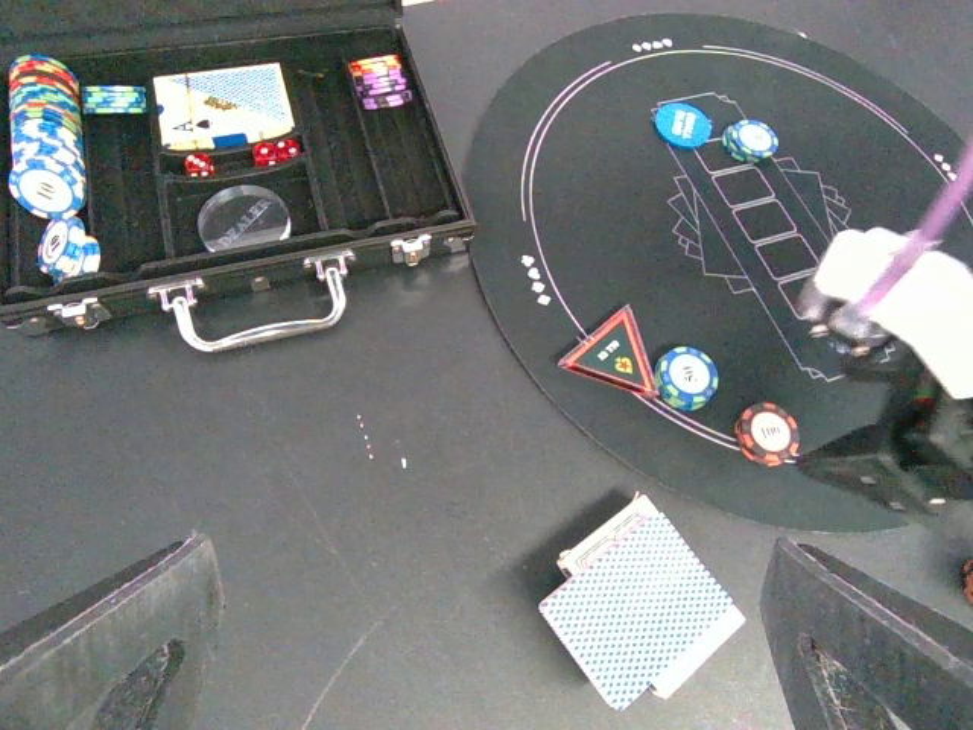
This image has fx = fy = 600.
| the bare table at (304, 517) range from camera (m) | 0.350 |
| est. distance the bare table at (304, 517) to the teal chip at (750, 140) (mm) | 455 |
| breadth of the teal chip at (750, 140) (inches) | 1.7 |
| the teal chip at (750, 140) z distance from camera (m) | 0.497 |
